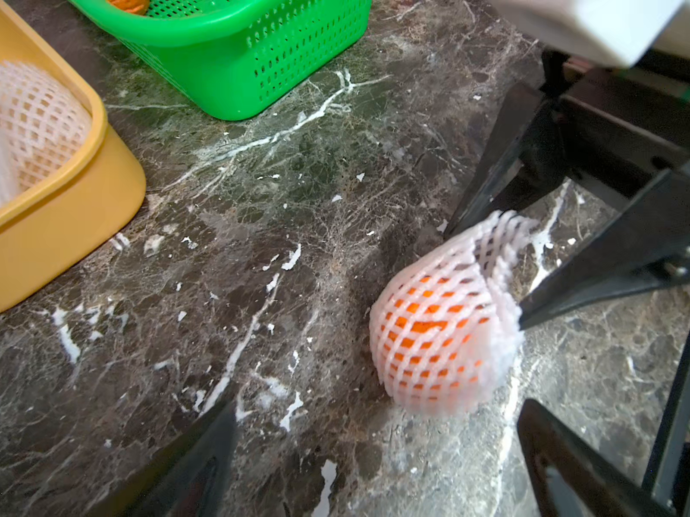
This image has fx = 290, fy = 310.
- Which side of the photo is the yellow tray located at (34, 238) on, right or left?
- left
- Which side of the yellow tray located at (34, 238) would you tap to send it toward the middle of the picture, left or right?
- left
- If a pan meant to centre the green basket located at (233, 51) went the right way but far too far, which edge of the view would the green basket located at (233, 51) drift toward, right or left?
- right
